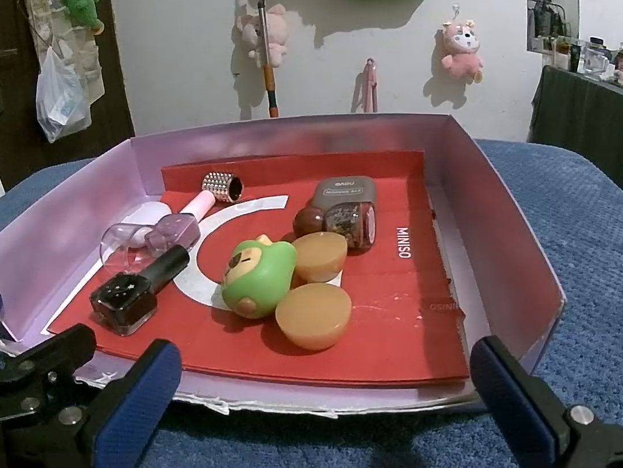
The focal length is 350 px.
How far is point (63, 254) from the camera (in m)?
0.232
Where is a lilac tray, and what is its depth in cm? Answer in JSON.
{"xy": [505, 244], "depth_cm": 15.2}
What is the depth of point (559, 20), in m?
1.054
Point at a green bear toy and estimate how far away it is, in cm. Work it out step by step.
Pixel: (260, 277)
Edge pixels: (244, 316), (270, 241)
Size in pixels = √((270 − 244)² + (316 − 241)²) = 79 px
True size ≈ 4.2 cm
Depth = focal length × true size / size in pixels = 350 × 4.2 / 79 = 18.6 cm
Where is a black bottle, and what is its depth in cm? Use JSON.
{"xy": [133, 293], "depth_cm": 18.1}
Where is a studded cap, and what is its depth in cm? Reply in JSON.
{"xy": [223, 184], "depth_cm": 29.2}
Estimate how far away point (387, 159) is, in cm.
29.5
